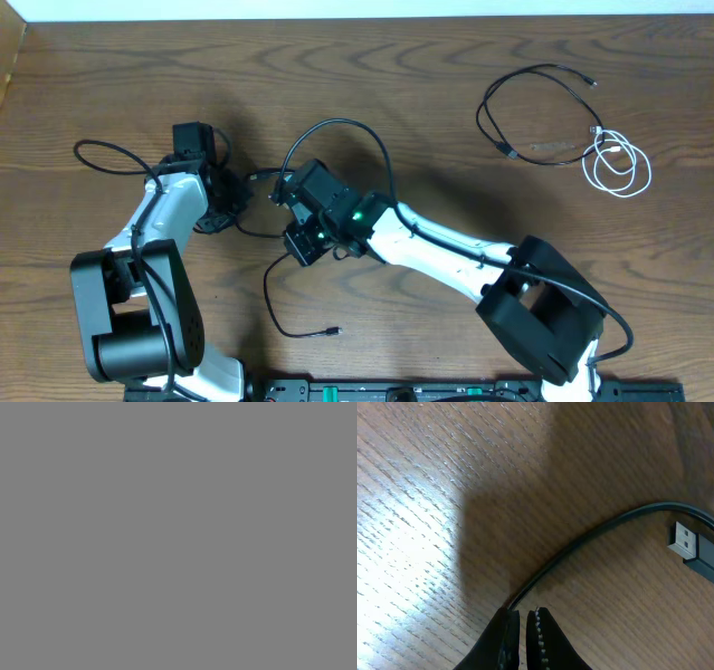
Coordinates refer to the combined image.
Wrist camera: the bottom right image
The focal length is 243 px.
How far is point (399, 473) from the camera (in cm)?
9.0
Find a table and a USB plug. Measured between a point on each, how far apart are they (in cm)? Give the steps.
Table: at (373, 491), depth ≈ 9.0 cm
USB plug: at (691, 543), depth ≈ 10.5 cm
Offset across the image ≈ 13.2 cm
Depth offset = 10.5 - 9.0 = 1.5 cm
Distance = √(offset across the image² + depth offset²) = √(13.2² + 1.5²) = 13.3 cm
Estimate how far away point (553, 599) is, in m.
0.112
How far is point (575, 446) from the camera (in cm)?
9.4
